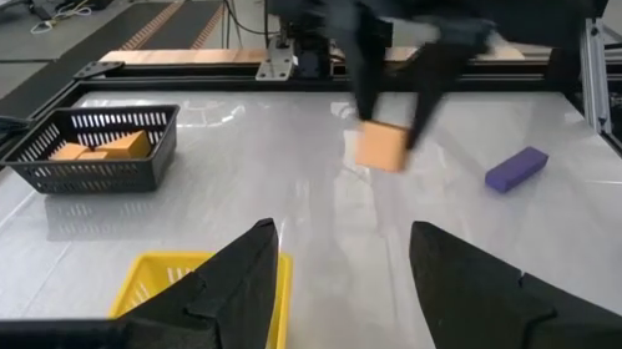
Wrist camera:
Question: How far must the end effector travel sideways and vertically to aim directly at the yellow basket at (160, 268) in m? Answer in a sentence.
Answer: Jog 0.13 m to the left and 0.12 m down.

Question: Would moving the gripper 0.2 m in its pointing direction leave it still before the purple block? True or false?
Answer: True

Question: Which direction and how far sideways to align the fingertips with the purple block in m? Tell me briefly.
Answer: Estimate: 0.23 m to the right.

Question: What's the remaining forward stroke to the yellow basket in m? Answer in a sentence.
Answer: I'd say 0.17 m.

